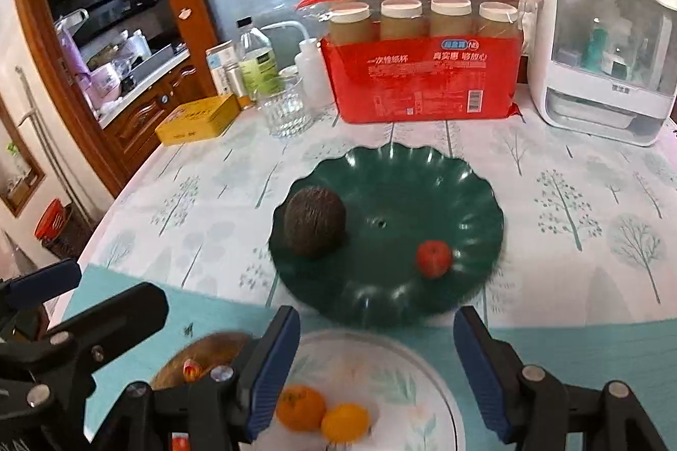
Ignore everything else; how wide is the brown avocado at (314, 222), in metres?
0.064 metres

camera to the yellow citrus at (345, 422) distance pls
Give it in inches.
7.6 inches

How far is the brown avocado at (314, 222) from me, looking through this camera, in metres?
0.290 metres

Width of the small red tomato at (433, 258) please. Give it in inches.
1.3 inches

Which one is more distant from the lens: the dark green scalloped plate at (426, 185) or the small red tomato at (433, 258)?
the dark green scalloped plate

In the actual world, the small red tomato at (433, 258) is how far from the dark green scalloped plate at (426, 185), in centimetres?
11.8 centimetres

